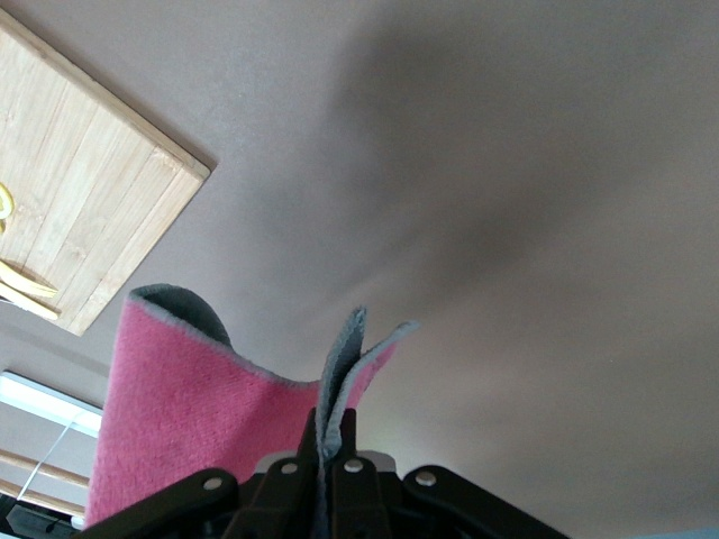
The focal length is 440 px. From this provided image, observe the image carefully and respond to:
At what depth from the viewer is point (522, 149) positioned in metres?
0.296

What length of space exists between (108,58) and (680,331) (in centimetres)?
51.2

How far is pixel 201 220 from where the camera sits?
0.387m

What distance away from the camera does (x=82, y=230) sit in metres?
0.397

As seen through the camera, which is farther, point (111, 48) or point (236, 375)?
point (111, 48)

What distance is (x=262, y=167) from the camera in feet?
1.112

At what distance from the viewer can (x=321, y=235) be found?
0.377 metres

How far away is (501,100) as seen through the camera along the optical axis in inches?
10.84

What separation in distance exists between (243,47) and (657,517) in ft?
2.782

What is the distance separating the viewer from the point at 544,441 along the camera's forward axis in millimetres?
562

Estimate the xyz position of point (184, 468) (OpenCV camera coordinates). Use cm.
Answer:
(-6.7, 7.5, 16.3)

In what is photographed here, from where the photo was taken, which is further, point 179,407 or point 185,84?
point 185,84

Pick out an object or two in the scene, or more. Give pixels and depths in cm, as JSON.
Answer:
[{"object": "brown table", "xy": [504, 202], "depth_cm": 32.6}, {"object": "wooden board", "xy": [83, 202], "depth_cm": 37.3}, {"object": "cloth", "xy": [185, 421], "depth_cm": 16.8}]

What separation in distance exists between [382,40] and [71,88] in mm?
221

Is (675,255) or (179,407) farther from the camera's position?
(675,255)

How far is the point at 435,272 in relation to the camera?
386 millimetres

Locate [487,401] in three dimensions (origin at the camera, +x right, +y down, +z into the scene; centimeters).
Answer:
(14.9, 15.6, 51.8)

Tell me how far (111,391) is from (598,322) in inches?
15.30
